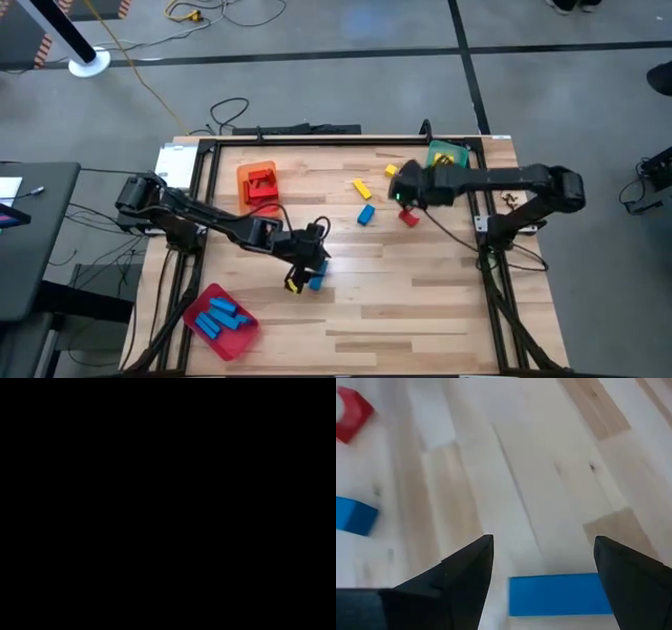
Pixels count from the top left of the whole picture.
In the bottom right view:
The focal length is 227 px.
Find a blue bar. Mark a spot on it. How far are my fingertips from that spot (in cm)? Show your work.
Where the fingertips would meet: at (546, 545), depth ≈ 11.0 cm
Blue bar: at (559, 594), depth ≈ 17.4 cm
Ahead = object depth − fingertip depth = 17.4 − 11.0 = 6.4 cm
Right of the fingertips ≈ 1.7 cm
Down from the fingertips ≈ 4.9 cm
Distance = √(ahead² + right² + down²) = √(6.4² + 1.7² + 4.9²) = 8.2 cm
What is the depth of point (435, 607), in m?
0.05
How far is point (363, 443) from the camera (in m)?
0.28
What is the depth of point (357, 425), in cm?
28.4
